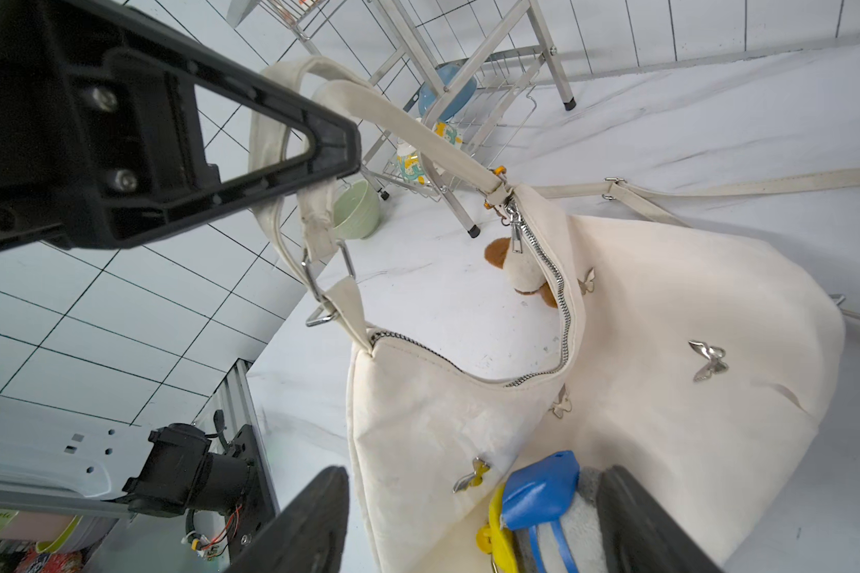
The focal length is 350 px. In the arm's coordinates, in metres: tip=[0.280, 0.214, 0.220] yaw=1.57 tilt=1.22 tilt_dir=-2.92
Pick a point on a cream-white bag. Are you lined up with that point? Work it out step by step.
Cream-white bag: pixel (700, 347)
Going straight down, the gripper lands at: (633, 551)
Error right in the picture ≈ 0.081 m
Error up in the picture ≈ 0.102 m
Picture right, in the arm's axes = (cos(yaw), sin(yaw)) = (cos(1.57), sin(1.57)) = (0.001, 1.000)
Picture up, in the arm's axes = (-sin(yaw), cos(yaw)) = (-1.000, 0.001)
Move = error right * picture right + error up * picture up = 0.081 * (0.001, 1.000) + 0.102 * (-1.000, 0.001) = (-0.102, 0.081) m
Goal = tip + move = (0.280, 0.214) + (-0.102, 0.081) = (0.178, 0.295) m
Length of the move = sqrt((-0.102)^2 + 0.081^2) = 0.130 m
Lined up (within 0.02 m)? 0.130 >= 0.02, so no
